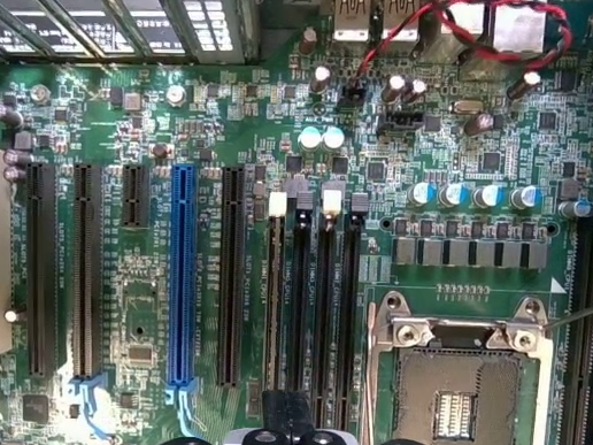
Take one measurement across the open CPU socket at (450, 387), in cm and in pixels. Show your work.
True size ≈ 7.5 cm
Opposite edges: (370, 384), (549, 392)
Size in pixels = sqrt((549 - 370)^2 + (392 - 384)^2) = 179 px
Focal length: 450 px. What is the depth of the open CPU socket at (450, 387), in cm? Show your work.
Distance = focal length * true size / size in pixels = 450 * 7.5 / 179 = 18.9 cm
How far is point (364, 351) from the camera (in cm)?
18.9
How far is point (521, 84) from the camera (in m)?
0.169
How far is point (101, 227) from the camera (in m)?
0.191
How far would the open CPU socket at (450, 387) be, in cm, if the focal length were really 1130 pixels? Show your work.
Distance = focal length * true size / size in pixels = 1130 * 7.5 / 179 = 47.3 cm
